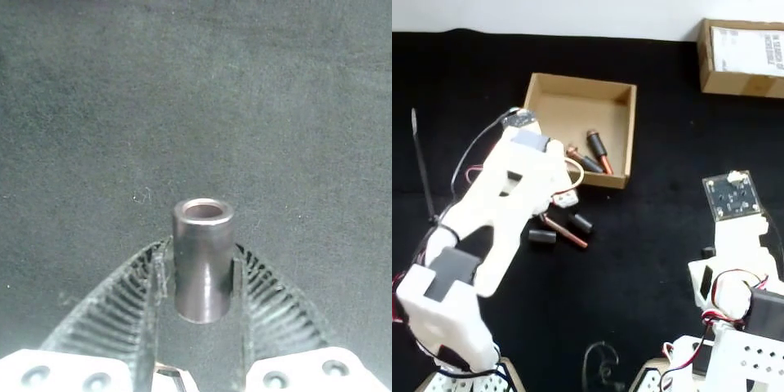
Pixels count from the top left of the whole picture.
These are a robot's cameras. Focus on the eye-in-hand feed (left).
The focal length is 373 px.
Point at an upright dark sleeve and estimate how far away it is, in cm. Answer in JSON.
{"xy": [203, 227], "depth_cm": 10.8}
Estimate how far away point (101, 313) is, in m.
0.09
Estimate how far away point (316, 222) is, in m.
0.24
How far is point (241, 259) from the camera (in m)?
0.12
